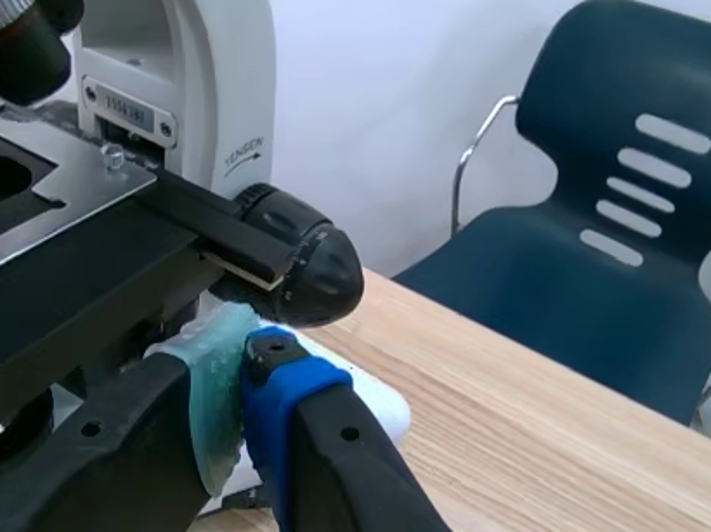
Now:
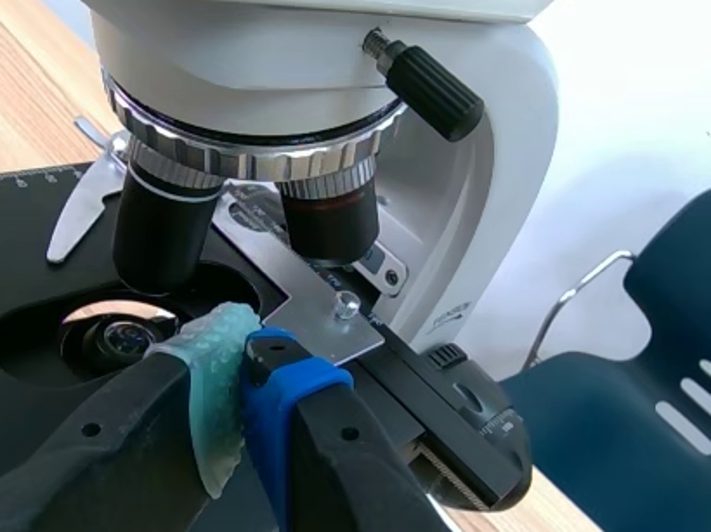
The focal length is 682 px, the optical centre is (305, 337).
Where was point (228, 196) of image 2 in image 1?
out of view
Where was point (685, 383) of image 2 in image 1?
[600, 206]
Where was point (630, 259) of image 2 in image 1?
[515, 102]
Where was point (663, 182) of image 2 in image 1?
[525, 19]
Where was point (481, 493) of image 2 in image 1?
[260, 272]
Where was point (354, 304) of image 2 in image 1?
[119, 153]
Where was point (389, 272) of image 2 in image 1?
[162, 126]
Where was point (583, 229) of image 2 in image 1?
[466, 89]
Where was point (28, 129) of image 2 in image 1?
out of view
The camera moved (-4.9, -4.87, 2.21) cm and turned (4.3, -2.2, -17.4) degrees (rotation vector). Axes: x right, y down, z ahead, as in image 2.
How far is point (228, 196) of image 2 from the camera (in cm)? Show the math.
In image 1: out of view, so can't triangulate
Depth ≈ 23.8 cm
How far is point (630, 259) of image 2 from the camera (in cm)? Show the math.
In image 1: (515, 102)
Lens distortion: small
Without the rotation = (515, 102) rotated by (-4.3, 2.2, 17.4) degrees = (592, 231)
Parallax in x = 592 - 630 = -38 px
Pixels from centre = 592 - 305 = 287 px
Depth = (focal length * move right - pixels from centre * move ahead) / parallax = (682 * (-4.9) - 287 * 2.21) / (-38) = (-3341.8 - 634.27) / (-38) = -3976.07 / (-38) = 104.6 cm
